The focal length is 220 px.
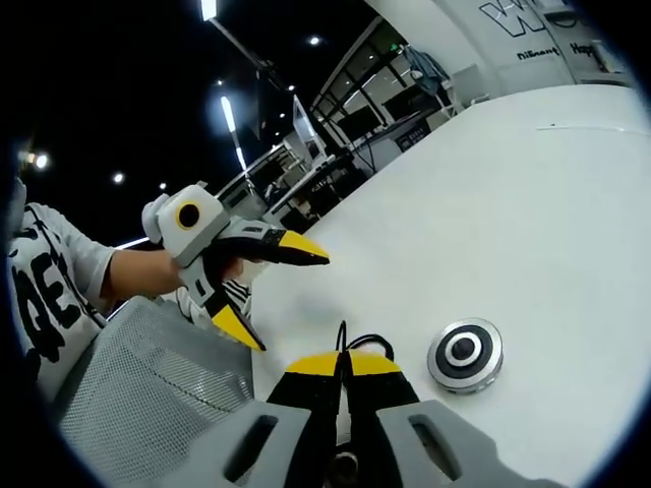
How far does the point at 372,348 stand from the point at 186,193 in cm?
21.9

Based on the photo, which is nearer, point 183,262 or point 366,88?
point 183,262

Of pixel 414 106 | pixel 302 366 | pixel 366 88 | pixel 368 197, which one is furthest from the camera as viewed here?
pixel 366 88

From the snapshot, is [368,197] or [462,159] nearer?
[462,159]

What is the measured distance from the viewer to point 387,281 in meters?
0.207

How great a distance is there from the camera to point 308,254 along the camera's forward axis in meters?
0.183

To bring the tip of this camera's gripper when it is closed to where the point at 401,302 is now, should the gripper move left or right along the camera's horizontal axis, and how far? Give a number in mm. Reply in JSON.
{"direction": "right", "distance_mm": 52}

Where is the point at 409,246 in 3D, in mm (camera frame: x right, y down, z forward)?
(82, -5, 228)

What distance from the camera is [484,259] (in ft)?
0.465

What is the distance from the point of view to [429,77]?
1517 millimetres

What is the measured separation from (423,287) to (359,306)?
65 mm

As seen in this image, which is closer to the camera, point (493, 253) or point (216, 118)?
point (493, 253)

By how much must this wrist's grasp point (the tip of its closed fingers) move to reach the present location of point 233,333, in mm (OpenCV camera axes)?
(-80, 0, 15)

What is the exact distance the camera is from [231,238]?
0.209 m

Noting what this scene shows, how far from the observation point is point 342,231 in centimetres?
40.7

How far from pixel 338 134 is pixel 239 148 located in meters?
2.144

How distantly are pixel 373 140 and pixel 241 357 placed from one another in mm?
2172

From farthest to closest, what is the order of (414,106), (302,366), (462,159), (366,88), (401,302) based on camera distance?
(366,88)
(414,106)
(462,159)
(401,302)
(302,366)

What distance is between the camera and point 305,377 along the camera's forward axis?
7.7 cm

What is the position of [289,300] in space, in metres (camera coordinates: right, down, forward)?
(-0.068, 0.073, 0.313)

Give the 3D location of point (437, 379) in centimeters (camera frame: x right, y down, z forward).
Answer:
(5.2, 6.5, 8.7)

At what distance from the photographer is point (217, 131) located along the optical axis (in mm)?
3027

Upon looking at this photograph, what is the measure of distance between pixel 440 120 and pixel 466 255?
2.382m

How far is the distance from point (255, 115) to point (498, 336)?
2.932 ft

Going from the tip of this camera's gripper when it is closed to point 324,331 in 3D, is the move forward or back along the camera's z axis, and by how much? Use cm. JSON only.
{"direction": "forward", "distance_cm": 7.9}

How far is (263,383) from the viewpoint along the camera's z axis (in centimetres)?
18.9

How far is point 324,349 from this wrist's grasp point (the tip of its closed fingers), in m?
0.065
